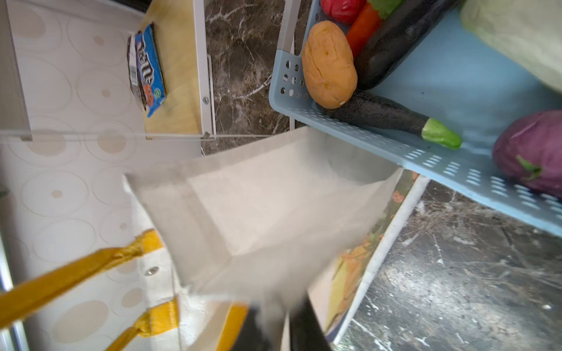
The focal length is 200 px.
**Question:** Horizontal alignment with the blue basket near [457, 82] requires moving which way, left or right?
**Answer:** right

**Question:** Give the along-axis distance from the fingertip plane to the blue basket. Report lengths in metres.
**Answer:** 0.143 m

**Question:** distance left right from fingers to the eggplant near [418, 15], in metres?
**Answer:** right 0.120 m

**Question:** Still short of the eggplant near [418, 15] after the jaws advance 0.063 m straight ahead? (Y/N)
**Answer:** Y

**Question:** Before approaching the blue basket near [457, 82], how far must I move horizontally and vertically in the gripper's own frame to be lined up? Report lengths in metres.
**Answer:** right 0.173 m; up 0.077 m

